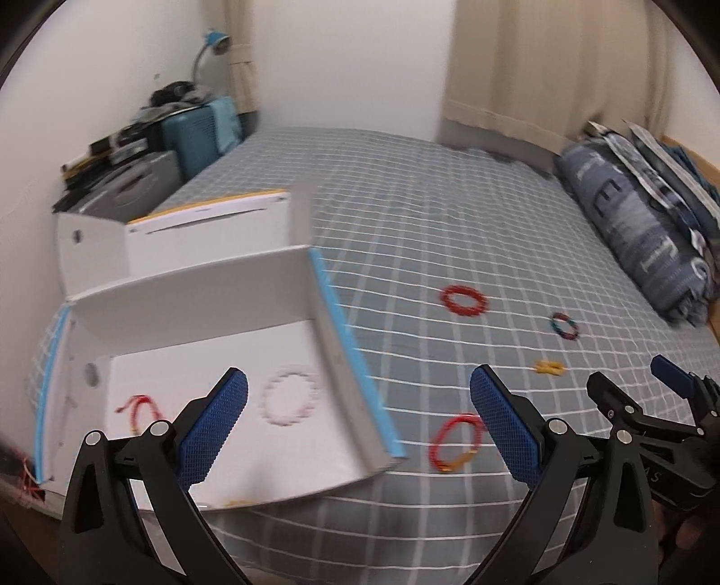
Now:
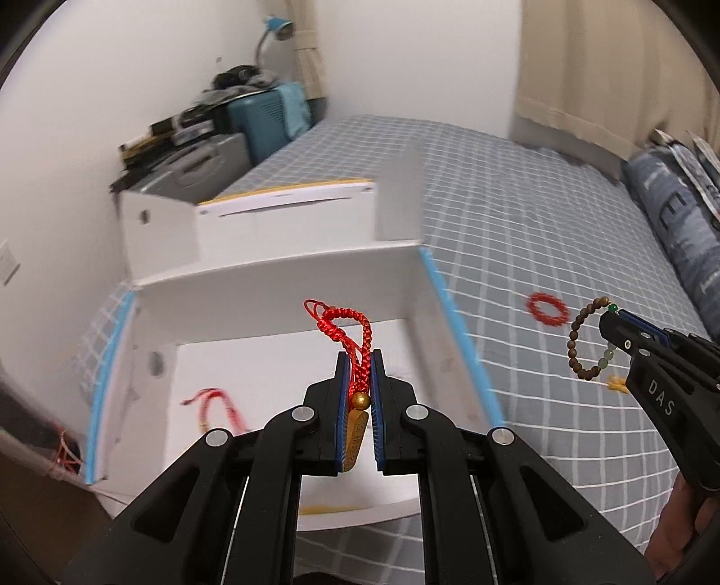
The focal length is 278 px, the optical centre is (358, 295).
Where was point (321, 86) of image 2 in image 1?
[252, 100]
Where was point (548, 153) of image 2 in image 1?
[476, 153]
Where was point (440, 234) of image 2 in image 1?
[354, 237]
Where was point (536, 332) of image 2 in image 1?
[449, 323]
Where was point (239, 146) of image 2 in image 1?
[171, 163]
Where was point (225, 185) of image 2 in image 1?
[157, 202]
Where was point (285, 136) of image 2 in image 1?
[216, 151]
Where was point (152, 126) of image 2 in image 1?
[91, 145]
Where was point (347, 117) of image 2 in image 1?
[277, 130]
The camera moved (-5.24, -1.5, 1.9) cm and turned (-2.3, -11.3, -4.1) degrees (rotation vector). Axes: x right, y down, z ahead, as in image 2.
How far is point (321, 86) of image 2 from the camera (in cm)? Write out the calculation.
Same point in image 1: (252, 100)
Lens distortion: too large to triangulate
Estimated depth ≈ 93.6 cm
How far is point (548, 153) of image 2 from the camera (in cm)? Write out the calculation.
Same point in image 1: (476, 153)
Lens distortion: too large to triangulate
Estimated depth ≈ 82.5 cm
